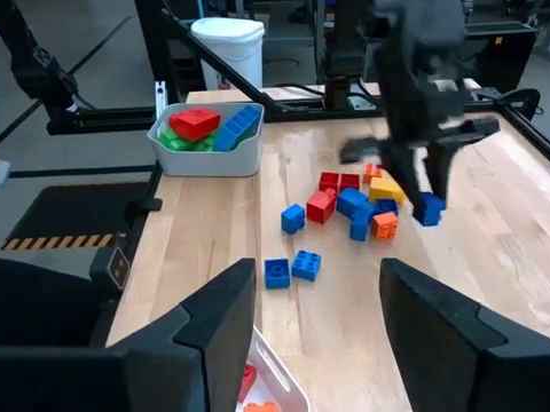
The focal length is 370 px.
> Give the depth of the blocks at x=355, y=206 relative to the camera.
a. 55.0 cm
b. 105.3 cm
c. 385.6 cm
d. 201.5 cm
a. 55.0 cm
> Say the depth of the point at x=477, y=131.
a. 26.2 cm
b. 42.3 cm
b. 42.3 cm
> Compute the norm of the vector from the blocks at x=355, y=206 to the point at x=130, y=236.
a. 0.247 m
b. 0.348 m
b. 0.348 m
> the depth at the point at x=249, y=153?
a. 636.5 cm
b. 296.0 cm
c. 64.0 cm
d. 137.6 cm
c. 64.0 cm
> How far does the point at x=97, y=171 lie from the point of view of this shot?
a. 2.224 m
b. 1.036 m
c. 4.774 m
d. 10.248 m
a. 2.224 m
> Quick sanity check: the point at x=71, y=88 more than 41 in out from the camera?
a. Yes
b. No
b. No
